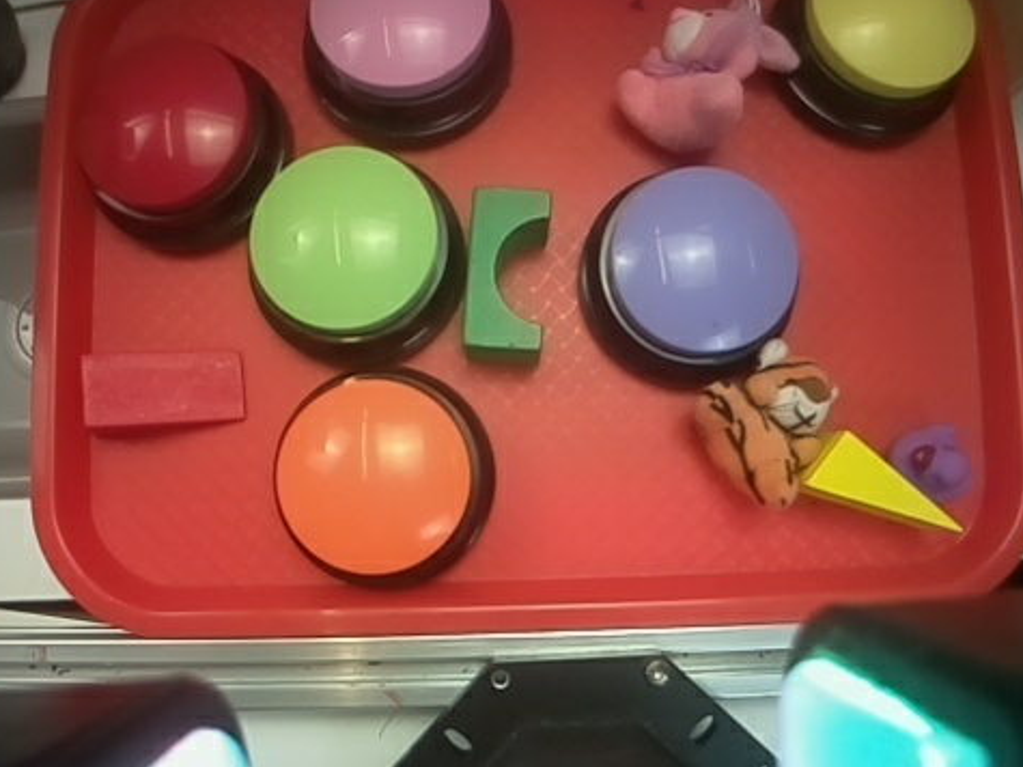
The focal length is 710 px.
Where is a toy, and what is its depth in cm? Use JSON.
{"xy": [683, 95], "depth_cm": 27.2}
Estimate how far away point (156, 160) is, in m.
0.275
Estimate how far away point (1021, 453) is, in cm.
28.1
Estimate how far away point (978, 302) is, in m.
0.297
